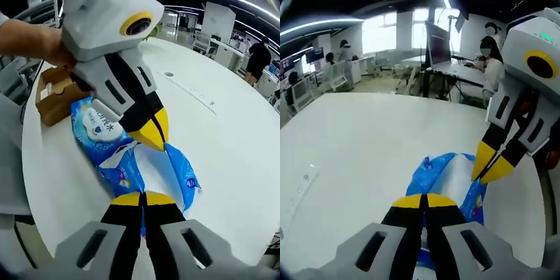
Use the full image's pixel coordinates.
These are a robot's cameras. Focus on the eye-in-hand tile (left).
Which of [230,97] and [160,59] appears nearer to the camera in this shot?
[230,97]

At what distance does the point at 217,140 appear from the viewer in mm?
270

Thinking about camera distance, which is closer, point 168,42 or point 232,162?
point 232,162

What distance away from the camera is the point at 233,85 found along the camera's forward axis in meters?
0.457

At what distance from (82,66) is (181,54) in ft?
2.682

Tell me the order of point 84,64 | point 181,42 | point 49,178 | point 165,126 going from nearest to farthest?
point 84,64 < point 165,126 < point 49,178 < point 181,42

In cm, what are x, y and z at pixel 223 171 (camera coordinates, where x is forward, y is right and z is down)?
(22.4, 18.8, 7.3)

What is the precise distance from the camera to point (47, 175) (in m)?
0.213

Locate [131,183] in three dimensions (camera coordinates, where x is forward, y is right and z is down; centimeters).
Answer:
(13.3, -0.9, 4.9)

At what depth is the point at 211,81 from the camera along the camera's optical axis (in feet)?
1.455

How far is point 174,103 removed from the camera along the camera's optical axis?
34.1cm

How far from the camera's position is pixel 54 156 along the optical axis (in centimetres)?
24.1

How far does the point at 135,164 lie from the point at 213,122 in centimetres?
27.6

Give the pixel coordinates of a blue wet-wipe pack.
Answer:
(108, 153)

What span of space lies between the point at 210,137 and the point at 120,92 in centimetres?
26.3

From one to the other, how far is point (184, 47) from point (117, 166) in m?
1.104

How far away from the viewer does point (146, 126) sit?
0.122m

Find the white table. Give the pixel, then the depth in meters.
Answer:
(230,152), 0.250 meters

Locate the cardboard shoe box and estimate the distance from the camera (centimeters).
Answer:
[54,98], 24.3 centimeters

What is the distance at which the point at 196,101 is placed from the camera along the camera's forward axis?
1.146 feet
